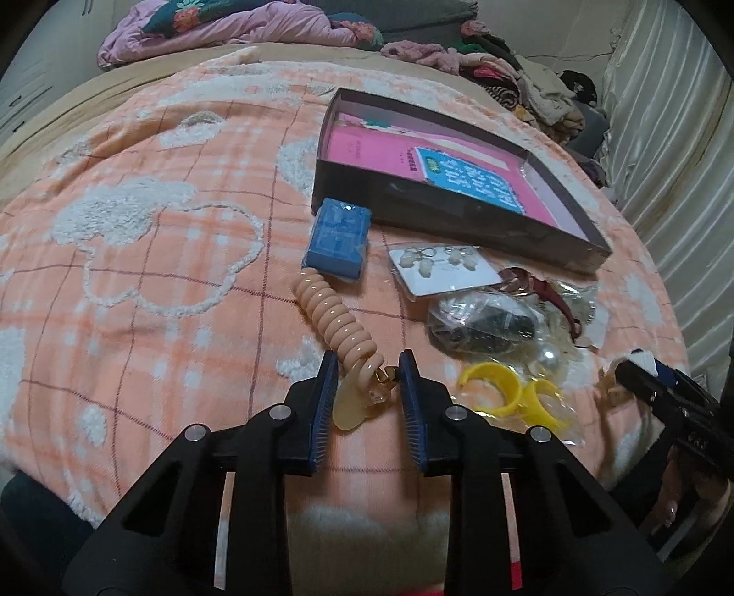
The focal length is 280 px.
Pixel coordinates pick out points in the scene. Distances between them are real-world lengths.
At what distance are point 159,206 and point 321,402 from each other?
17.5 cm

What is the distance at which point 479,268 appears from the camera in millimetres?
168

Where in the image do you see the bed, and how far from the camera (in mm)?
(137, 257), 128 mm

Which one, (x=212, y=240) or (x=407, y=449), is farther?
(x=212, y=240)

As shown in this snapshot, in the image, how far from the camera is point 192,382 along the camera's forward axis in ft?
0.356

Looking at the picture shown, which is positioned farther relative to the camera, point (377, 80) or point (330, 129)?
point (377, 80)

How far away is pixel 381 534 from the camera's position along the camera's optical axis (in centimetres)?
9.4

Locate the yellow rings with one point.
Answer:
(509,394)

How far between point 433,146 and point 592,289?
0.244 meters

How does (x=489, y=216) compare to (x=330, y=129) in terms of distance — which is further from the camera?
(x=330, y=129)

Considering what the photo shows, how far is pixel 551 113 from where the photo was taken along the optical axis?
1192mm

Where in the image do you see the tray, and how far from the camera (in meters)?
(458,215), 0.184 meters

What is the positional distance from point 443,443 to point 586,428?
0.173 metres

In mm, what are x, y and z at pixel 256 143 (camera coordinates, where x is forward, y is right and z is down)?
(224, -102, -139)

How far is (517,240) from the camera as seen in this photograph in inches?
8.03

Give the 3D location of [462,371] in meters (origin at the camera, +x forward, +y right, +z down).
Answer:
(0.148, 0.054, 0.045)

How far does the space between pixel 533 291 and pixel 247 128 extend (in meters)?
0.296

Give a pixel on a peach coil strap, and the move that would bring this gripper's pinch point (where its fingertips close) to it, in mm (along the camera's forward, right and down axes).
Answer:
(335, 321), offset (-3, -14, -21)

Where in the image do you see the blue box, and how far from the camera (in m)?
(337,238), 0.146 m

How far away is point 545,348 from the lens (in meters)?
0.148

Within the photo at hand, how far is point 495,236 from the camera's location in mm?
200

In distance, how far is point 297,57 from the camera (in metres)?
0.625
